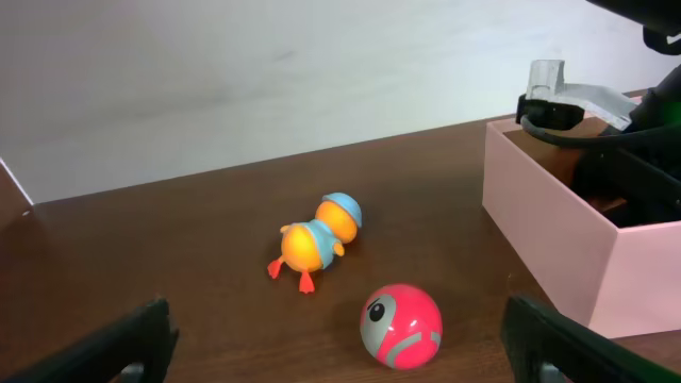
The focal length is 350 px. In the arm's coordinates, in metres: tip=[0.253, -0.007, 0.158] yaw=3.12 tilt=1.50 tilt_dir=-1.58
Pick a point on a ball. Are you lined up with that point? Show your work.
Ball: pixel (400, 322)
Spot straight below the gripper: below the image
Gap right in the image ≈ 0.021 m
Gap up in the image ≈ 0.086 m
Image right, in the arm's axes = (cos(yaw), sin(yaw)) = (cos(3.12), sin(3.12)) = (-1.000, 0.022)
Image up, in the arm's axes = (-sin(yaw), cos(yaw)) = (-0.022, -1.000)
Move = gap right × image right + gap up × image up = 0.021 × (-1.000, 0.022) + 0.086 × (-0.022, -1.000) = (-0.023, -0.086) m
Target = tip + move = (0.253, -0.007) + (-0.023, -0.086) = (0.230, -0.093) m
Length of the move = √((-0.023)² + (-0.086)²) = 0.089 m
Lined up (within 0.02 m)? 0.089 ≥ 0.02, so no
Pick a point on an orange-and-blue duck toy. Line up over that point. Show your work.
Orange-and-blue duck toy: pixel (313, 239)
Spot straight below the gripper: below the image
Gap right in the image ≈ -0.048 m
Gap up in the image ≈ 0.202 m
Image right, in the arm's axes = (cos(yaw), sin(yaw)) = (cos(3.12), sin(3.12)) = (-1.000, 0.022)
Image up, in the arm's axes = (-sin(yaw), cos(yaw)) = (-0.022, -1.000)
Move = gap right × image right + gap up × image up = -0.048 × (-1.000, 0.022) + 0.202 × (-0.022, -1.000) = (0.044, -0.203) m
Target = tip + move = (0.253, -0.007) + (0.044, -0.203) = (0.297, -0.210) m
Length of the move = √(0.044² + (-0.203)²) = 0.208 m
Lined up to begin with (within 0.02 m)? 0.208 ≥ 0.02, so no
